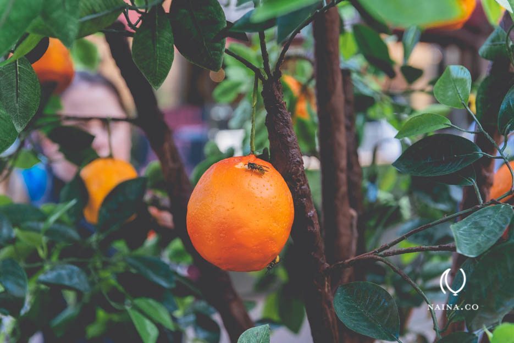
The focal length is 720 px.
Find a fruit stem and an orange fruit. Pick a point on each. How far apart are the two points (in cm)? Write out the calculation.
Fruit stem: at (253, 114), depth ≈ 50.2 cm
Orange fruit: at (241, 214), depth ≈ 48.2 cm
Difference in the image plane ≈ 6.9 cm
Depth difference = 50.2 - 48.2 = 2.0 cm
Total distance = √(difference in the image plane² + depth difference²) = √(6.9² + 2.0²) = 7.2 cm
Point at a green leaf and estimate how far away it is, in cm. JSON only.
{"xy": [437, 155], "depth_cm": 52.5}
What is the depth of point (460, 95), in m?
0.532
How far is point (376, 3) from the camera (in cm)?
33.6
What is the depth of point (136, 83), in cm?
67.5
